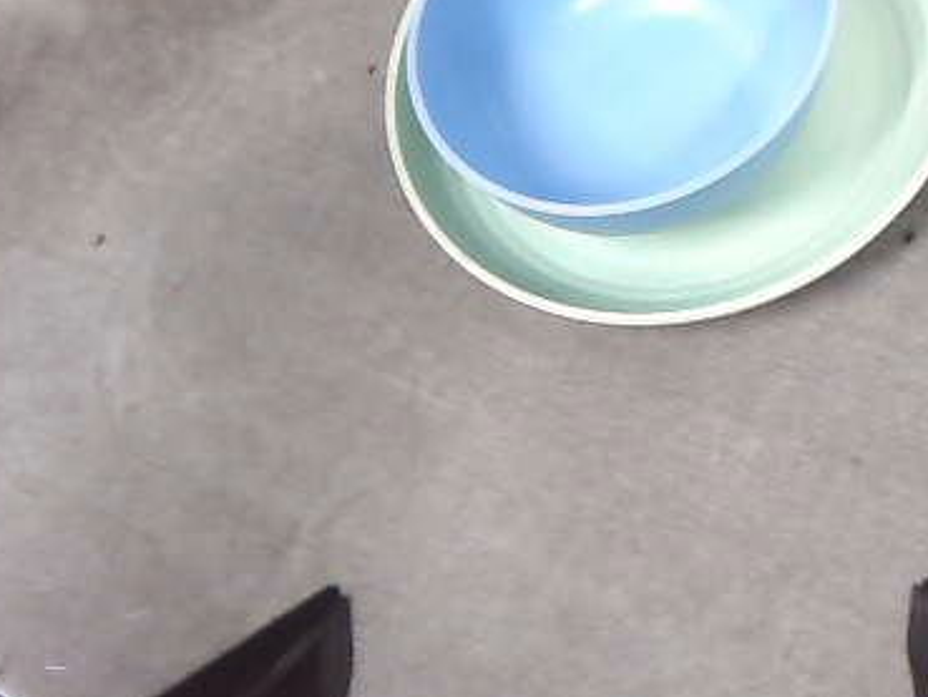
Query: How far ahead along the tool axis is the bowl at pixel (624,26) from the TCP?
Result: 12.9 inches
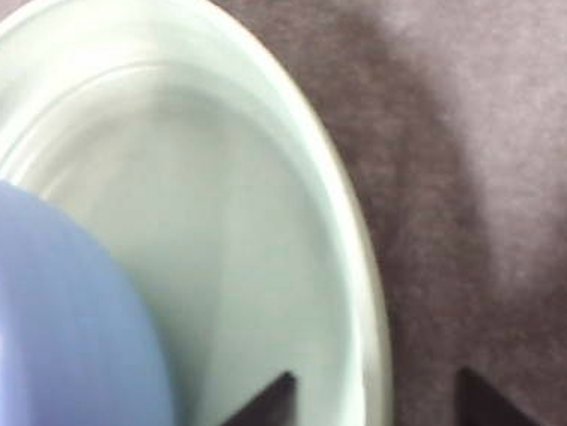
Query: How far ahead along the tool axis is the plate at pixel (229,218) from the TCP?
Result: 1.8 inches
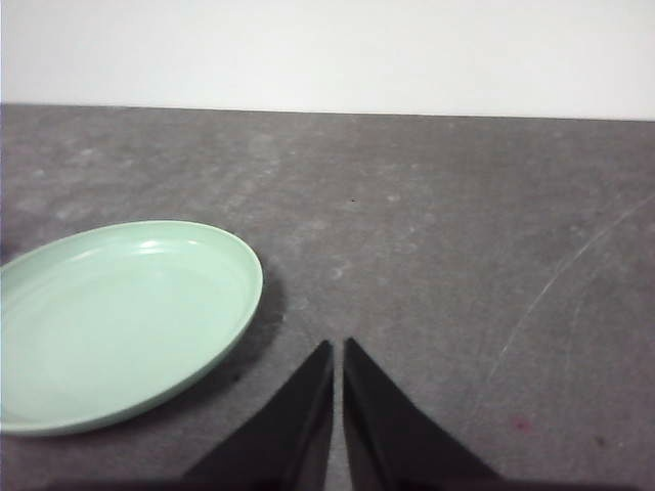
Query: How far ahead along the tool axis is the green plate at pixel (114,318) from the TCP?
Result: 6.8 inches
